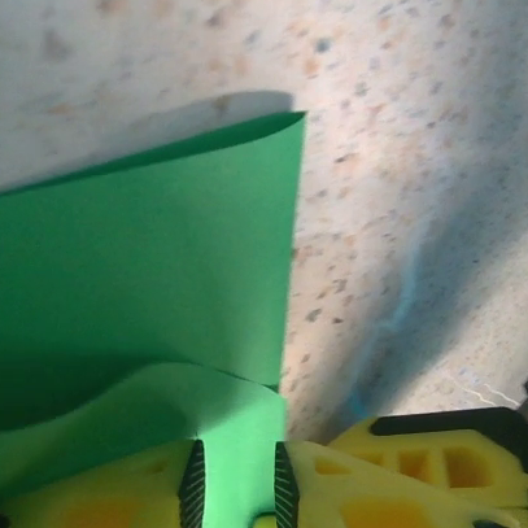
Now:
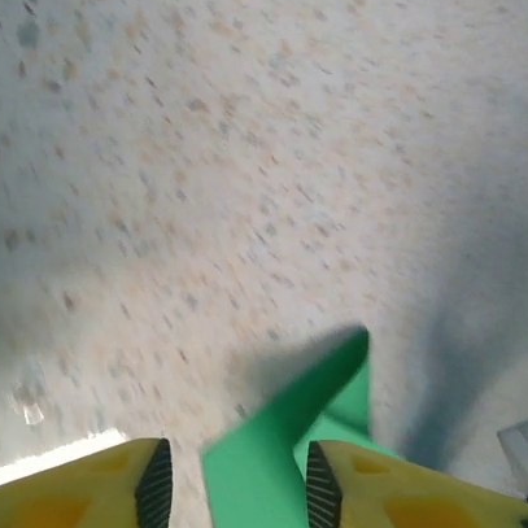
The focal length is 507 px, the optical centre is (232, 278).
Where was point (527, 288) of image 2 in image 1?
out of view
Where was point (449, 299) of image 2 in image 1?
[497, 128]
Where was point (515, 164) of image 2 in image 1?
out of view
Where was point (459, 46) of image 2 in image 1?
out of view
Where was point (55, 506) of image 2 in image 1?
on the gripper
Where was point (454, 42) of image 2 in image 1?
out of view
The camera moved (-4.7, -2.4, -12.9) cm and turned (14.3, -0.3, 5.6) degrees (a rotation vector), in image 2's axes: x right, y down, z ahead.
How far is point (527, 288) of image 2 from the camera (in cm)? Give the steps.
Same point in image 1: out of view, so can't triangulate
Depth: about 38.9 cm
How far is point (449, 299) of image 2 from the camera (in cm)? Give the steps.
Same point in image 1: (497, 128)
Lens distortion: small
Without the rotation = (497, 128) rotated by (-14.3, 0.3, -5.6) degrees = (479, 234)
Shift in y = 234 - 299 = -65 px
Pixels from centre = 234 - 278 = -44 px
Depth = (focal length * move down - pixels from centre * move ahead) / shift = (507 * (-2.4) - (-44) * (-12.9)) / (-65) = (-1216.8 - 567.6) / (-65) = -1784.4 / (-65) = 27.5 cm
